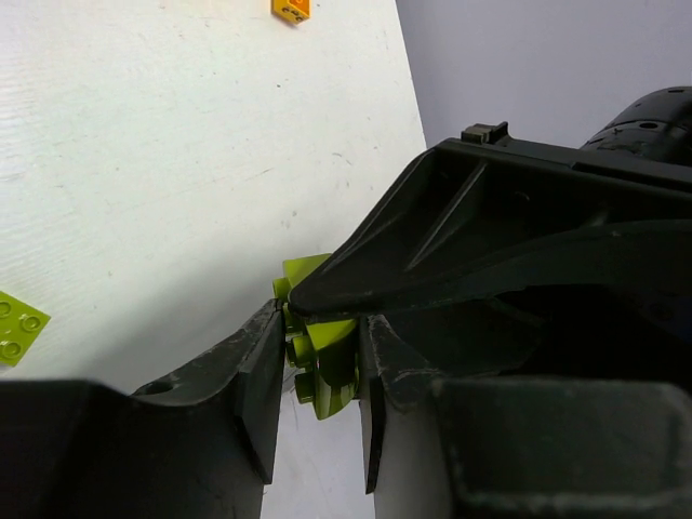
A string stretched from point (81,191) to point (677,334) would measure 31.3 centimetres.
Out of point (677,334) and point (34,37), closest to the camera is point (677,334).
The z-distance from the camera to point (104,181) is 28.3 centimetres.
The segment joining point (104,181) and point (34,37) has a length of 9.0 centimetres.
From the viewpoint of this photo, point (292,331) is 13.9 centimetres away.
